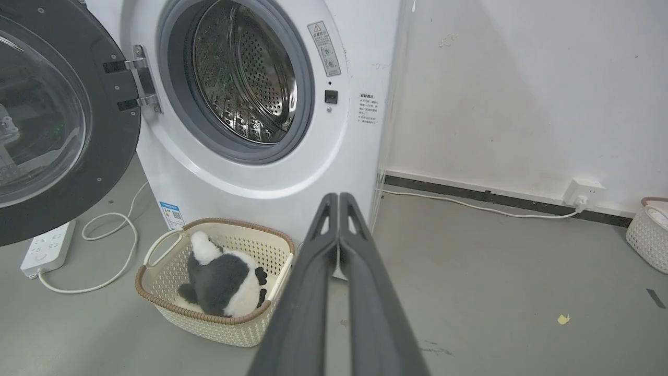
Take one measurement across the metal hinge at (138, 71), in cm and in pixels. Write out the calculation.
True size ≈ 11.6 cm
Edge pixels: (132, 48), (148, 106)
Size in pixels = sqrt((148 - 132)^2 + (106 - 48)^2) = 60 px
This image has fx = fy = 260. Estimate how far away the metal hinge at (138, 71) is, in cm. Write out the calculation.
Depth = focal length * true size / size in pixels = 260 * 11.6 / 60 = 50.3 cm
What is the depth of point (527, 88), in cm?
76.8
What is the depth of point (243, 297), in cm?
53.5
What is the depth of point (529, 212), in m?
0.933
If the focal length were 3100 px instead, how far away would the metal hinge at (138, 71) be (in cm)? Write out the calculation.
Depth = focal length * true size / size in pixels = 3100 * 11.6 / 60 = 599.3 cm
